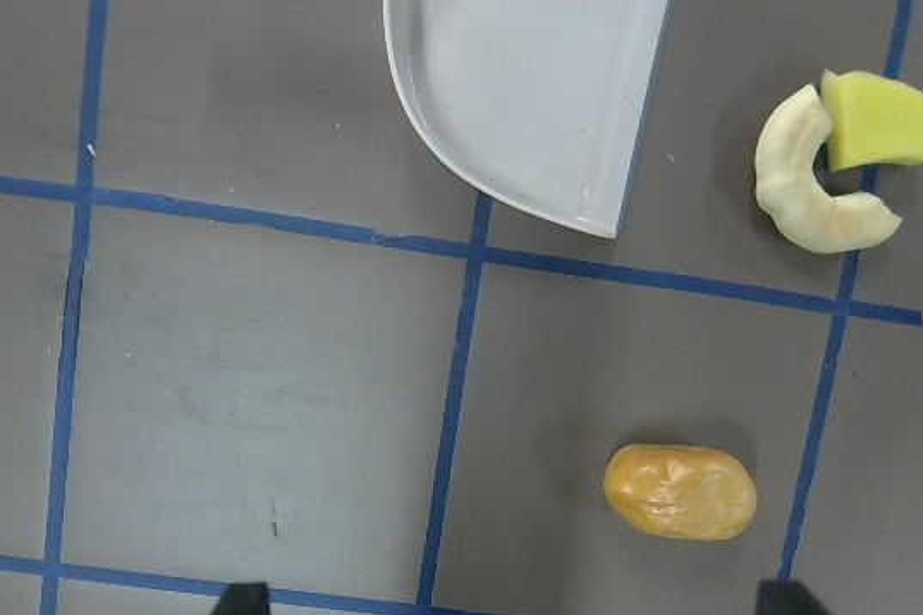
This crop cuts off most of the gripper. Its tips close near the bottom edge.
> Is the gap between the fingertips and the dustpan smaller than 50 cm? Yes or no?
Yes
